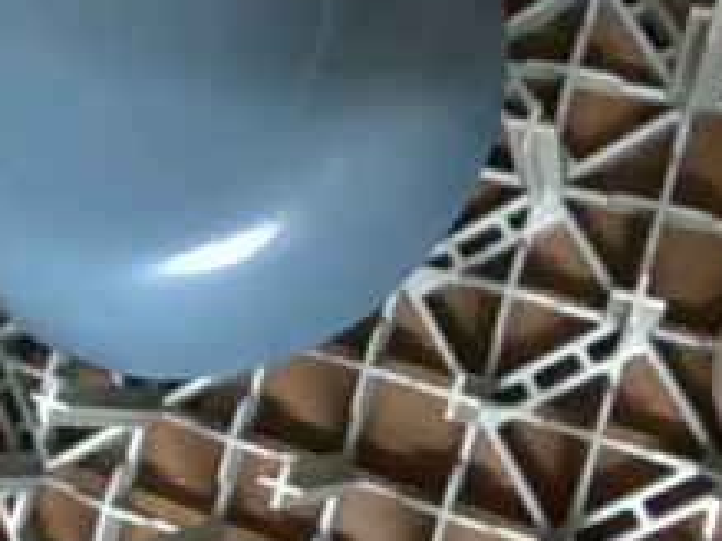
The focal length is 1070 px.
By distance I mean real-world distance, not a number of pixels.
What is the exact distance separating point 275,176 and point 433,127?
4.6cm

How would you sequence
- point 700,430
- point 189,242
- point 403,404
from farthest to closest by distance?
point 403,404 > point 700,430 > point 189,242

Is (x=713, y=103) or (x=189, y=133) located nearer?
(x=189, y=133)

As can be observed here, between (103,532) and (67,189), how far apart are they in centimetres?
14.1

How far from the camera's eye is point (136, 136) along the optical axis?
0.29m

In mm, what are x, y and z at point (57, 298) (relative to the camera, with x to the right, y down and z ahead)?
(-90, 8, 307)

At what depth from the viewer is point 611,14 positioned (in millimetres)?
376

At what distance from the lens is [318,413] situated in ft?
1.27

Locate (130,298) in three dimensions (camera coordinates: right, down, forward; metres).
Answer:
(-0.066, 0.008, 0.300)

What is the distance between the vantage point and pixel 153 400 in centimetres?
38.2

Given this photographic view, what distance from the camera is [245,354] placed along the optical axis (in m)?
0.31

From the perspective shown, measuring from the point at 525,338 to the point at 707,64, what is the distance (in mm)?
106

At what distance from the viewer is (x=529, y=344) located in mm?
369

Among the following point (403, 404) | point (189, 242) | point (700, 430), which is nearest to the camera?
point (189, 242)

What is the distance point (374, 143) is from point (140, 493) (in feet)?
0.57

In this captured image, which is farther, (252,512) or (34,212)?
(252,512)

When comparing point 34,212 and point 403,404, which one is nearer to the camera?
point 34,212

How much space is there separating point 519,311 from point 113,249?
144mm

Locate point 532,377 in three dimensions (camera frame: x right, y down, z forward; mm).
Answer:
(54, 35, 366)

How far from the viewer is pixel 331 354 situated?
0.37 meters

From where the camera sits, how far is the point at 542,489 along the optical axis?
1.195 ft

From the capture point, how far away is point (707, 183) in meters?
0.37

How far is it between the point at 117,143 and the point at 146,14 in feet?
0.12
